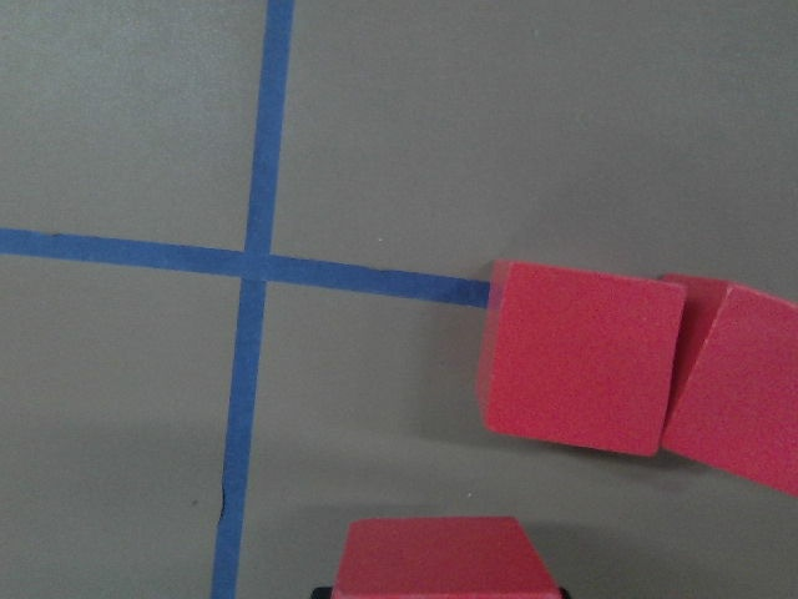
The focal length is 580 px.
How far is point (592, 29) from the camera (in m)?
0.205
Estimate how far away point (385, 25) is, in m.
0.210
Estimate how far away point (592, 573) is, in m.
0.221
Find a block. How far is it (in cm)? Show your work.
Pixel: (580, 342)
Edge pixels: (564, 442), (590, 272)
Span in the image = sqrt((590 - 564)**2 + (442 - 272)**2) = 172 px
Physical span ~ 5.0 cm
Depth = focal length * physical span / span in the image = 580 * 5.0 / 172 = 16.9 cm
